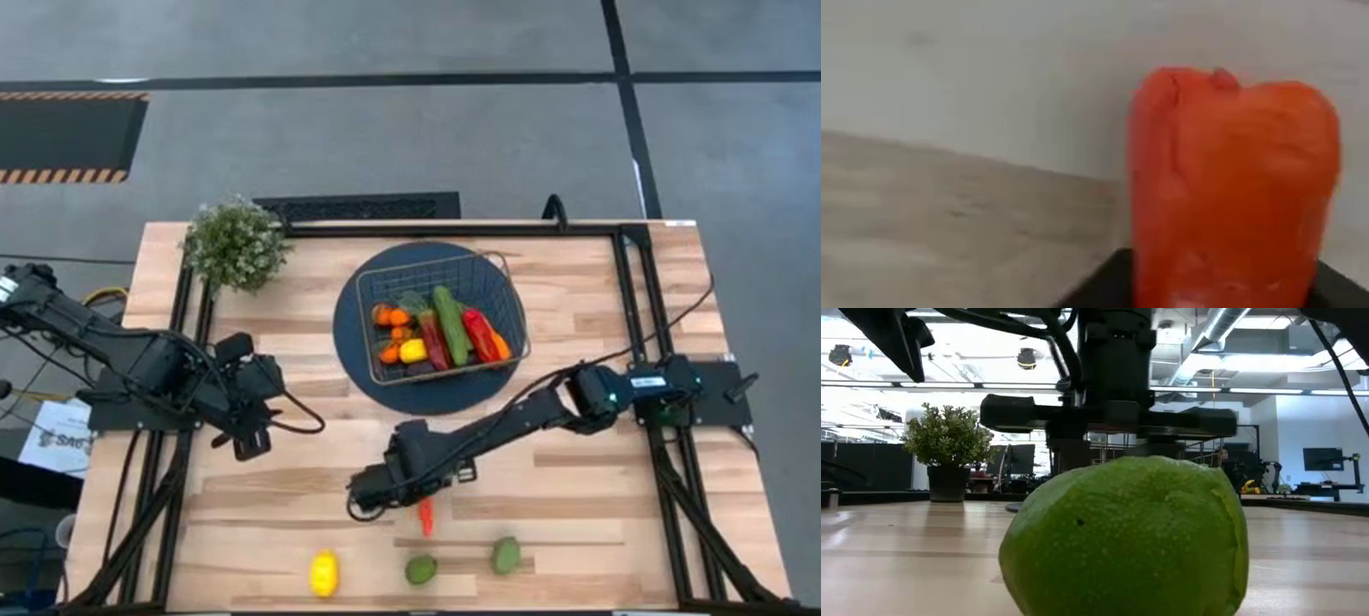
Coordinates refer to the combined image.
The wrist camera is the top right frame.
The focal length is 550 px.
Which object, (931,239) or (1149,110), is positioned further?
(931,239)

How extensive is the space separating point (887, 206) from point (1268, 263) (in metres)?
0.070

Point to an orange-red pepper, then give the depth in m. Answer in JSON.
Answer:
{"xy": [1231, 236], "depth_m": 0.076}

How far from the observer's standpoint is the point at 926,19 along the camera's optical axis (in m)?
0.097

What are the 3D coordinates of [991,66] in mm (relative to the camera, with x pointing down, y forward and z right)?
(-15, 98, -17)

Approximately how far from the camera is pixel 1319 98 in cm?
7.6

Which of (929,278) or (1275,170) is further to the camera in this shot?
(929,278)

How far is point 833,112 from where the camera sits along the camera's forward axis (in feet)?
0.336

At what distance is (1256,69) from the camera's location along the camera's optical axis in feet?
0.306

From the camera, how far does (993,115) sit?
100 mm

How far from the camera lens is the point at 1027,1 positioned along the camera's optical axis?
95mm

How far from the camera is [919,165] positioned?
10.3 centimetres

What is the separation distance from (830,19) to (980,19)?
0.026 m

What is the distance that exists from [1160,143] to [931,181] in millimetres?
47

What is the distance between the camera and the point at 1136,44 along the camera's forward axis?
0.095m

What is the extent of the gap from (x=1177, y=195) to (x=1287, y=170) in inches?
0.61

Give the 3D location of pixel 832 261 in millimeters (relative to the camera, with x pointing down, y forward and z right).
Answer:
(21, 109, -50)
